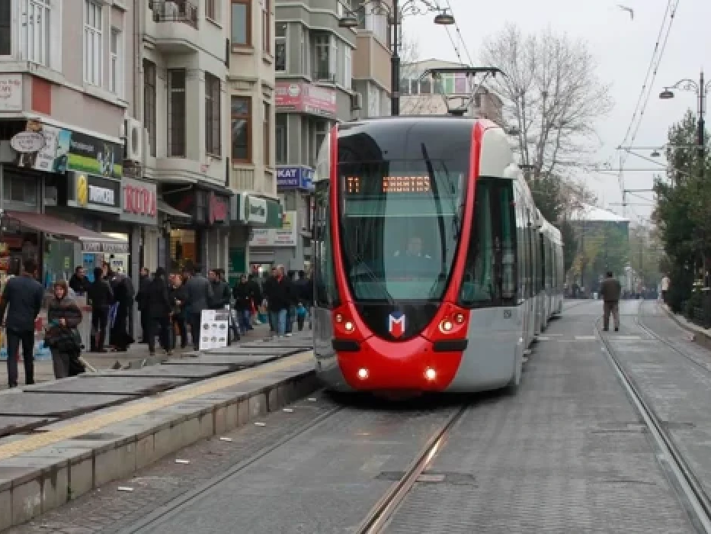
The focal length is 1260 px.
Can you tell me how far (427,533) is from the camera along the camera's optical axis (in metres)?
7.80

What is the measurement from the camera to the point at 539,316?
90.6 ft

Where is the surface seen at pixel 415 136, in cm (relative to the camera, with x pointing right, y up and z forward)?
(72, 157, 1520)

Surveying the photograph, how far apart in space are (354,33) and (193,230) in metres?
19.4

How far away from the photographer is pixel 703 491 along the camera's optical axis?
30.4ft

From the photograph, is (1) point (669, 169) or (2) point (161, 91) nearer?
(2) point (161, 91)

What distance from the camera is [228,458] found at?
11.2 m

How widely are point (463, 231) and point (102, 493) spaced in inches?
258

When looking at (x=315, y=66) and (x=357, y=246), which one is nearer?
(x=357, y=246)

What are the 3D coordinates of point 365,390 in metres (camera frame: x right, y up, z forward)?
(0.12, -1.48, 15.08)

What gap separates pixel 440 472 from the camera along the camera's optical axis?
10.2 meters

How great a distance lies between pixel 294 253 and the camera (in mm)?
45850

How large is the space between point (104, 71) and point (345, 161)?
41.6ft

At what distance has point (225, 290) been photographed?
2743 centimetres

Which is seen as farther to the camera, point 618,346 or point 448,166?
point 618,346

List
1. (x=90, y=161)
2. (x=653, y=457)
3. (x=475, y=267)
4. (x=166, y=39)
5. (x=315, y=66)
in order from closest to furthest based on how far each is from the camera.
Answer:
(x=653, y=457)
(x=475, y=267)
(x=90, y=161)
(x=166, y=39)
(x=315, y=66)

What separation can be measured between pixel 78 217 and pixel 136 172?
3.47m

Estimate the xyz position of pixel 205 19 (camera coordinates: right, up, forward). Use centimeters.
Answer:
(-385, 635, 3239)

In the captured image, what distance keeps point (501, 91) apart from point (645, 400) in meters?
48.6

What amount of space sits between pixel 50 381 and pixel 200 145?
17.7 meters

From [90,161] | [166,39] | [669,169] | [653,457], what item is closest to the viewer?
[653,457]

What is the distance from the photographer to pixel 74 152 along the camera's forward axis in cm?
2423

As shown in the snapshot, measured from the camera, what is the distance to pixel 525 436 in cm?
1243
